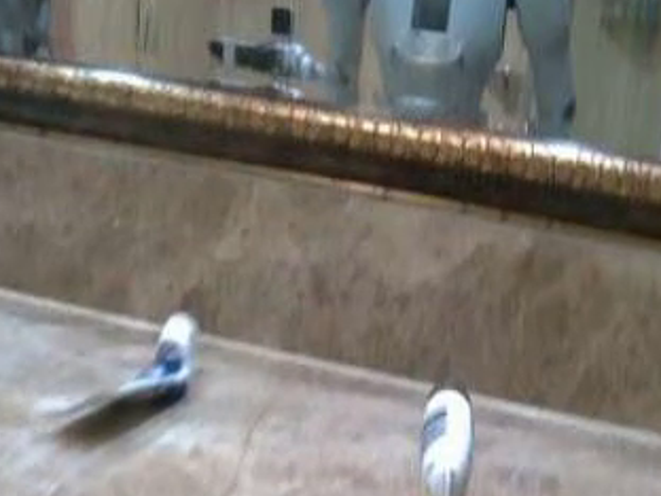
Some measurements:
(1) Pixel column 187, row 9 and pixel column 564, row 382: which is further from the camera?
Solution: Pixel column 187, row 9
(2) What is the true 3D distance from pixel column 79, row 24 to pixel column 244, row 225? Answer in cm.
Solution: 62.1 centimeters
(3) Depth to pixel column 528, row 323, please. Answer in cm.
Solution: 60.5 centimeters
